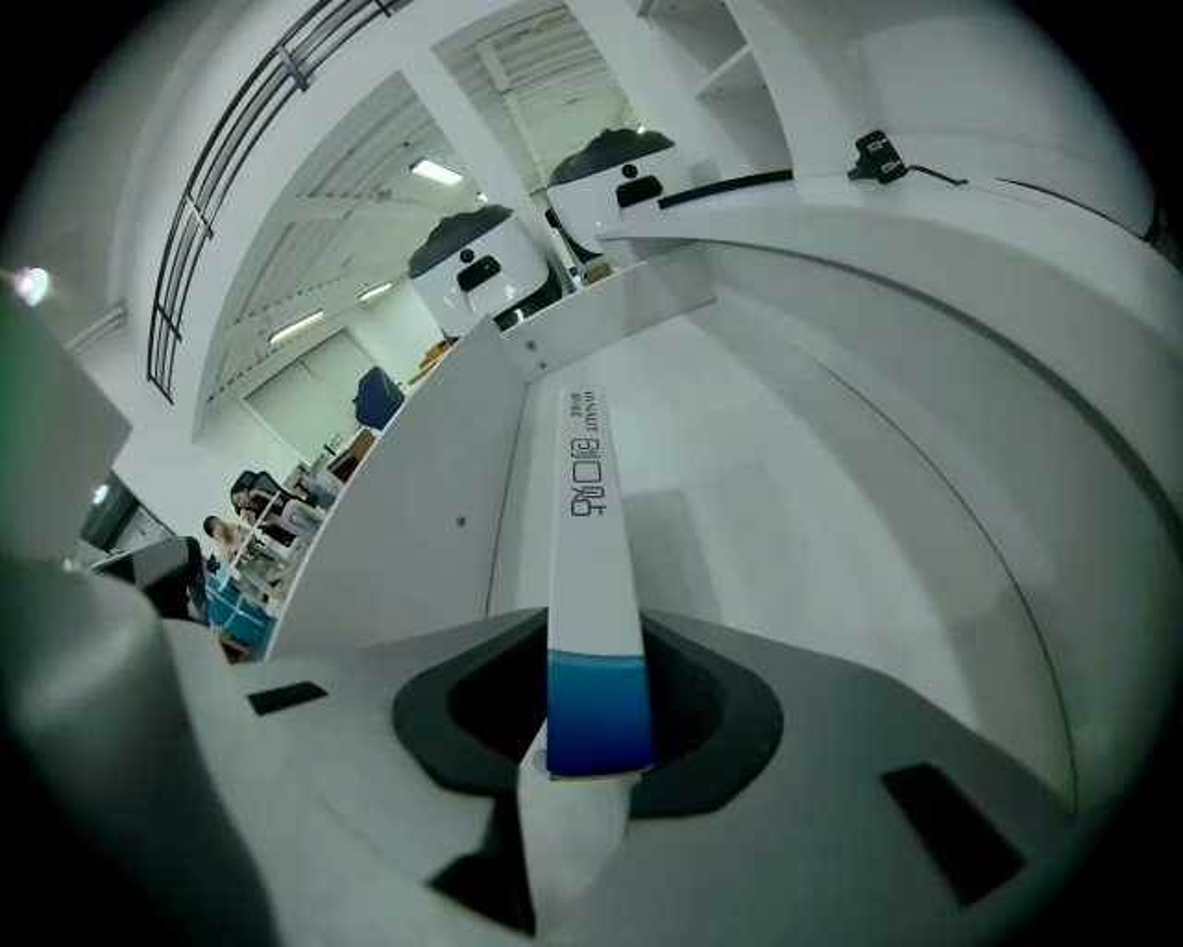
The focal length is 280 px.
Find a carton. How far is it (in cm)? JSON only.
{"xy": [583, 537], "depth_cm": 9.9}
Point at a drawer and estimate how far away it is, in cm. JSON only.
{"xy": [814, 518], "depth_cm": 11.8}
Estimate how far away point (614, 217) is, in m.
0.75
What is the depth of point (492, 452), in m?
0.24
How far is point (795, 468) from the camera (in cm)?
13.9
